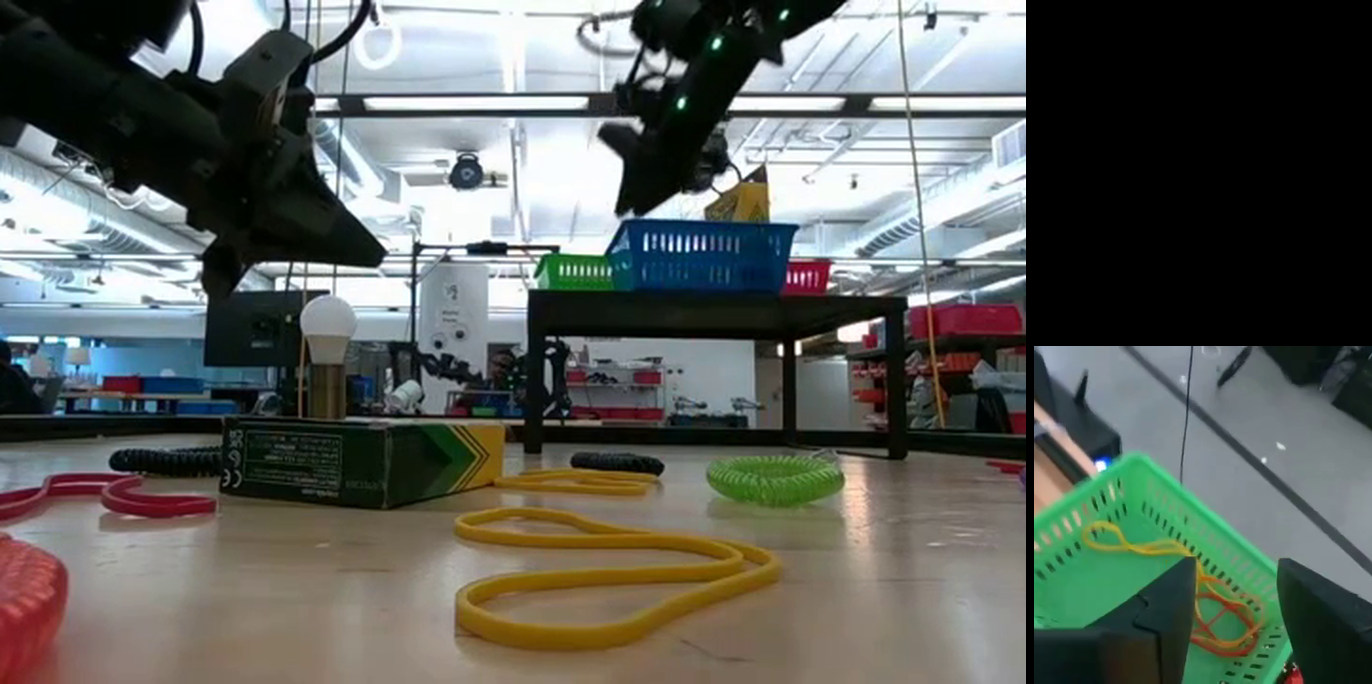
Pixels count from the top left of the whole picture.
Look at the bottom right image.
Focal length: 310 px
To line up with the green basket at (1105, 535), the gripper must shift left.
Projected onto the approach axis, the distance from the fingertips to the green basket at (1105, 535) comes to 10.6 centimetres.
